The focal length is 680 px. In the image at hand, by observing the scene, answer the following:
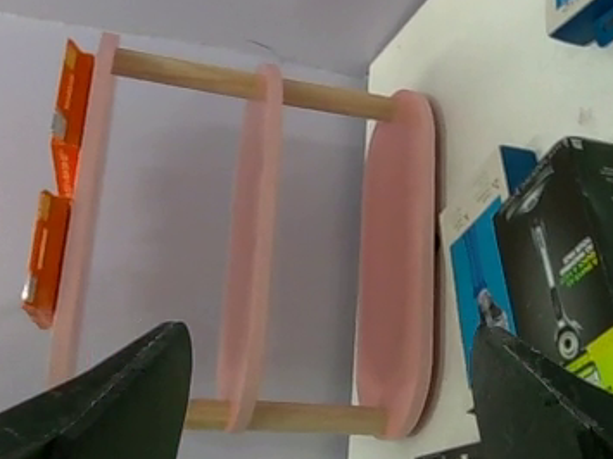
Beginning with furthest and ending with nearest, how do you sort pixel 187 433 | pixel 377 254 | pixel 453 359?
pixel 187 433 → pixel 377 254 → pixel 453 359

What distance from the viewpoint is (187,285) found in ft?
2.971

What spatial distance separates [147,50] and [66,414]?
3.038 ft

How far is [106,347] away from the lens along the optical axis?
86.3cm

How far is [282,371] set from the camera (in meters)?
0.918

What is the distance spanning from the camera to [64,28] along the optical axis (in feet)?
3.061

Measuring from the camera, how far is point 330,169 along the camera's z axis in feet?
3.272

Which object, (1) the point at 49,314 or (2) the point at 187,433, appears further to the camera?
(2) the point at 187,433

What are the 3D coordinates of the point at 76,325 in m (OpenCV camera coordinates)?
(-0.198, 0.083, 0.593)

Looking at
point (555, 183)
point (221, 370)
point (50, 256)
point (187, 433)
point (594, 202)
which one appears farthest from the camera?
point (187, 433)

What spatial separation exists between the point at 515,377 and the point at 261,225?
0.550 meters

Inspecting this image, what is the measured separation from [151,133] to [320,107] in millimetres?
273

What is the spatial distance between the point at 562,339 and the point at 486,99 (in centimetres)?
30.9

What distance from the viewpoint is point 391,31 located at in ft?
3.011

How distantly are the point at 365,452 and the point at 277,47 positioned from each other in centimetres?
56.6

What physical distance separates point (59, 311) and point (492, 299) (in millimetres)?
355

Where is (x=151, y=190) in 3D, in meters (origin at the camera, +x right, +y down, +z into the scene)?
(-0.207, -0.052, 0.918)

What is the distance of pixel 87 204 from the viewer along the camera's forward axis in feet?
1.984

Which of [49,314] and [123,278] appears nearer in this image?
[49,314]

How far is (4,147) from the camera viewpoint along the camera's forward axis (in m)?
0.880

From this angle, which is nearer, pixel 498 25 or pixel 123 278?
pixel 498 25

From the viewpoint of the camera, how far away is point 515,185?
52.4 cm

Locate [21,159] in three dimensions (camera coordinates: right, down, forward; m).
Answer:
(-0.364, -0.089, 0.882)
